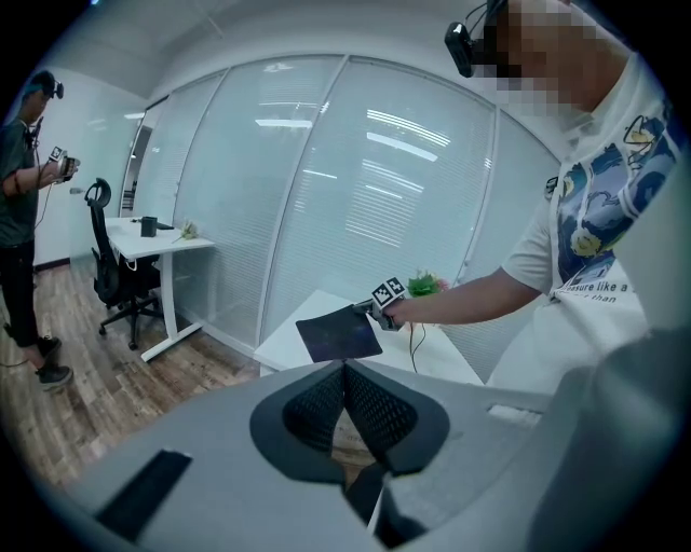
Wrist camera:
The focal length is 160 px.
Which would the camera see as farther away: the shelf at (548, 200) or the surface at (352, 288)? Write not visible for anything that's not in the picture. not visible
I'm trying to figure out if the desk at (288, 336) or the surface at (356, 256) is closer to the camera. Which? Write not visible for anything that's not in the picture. That would be the desk at (288, 336).
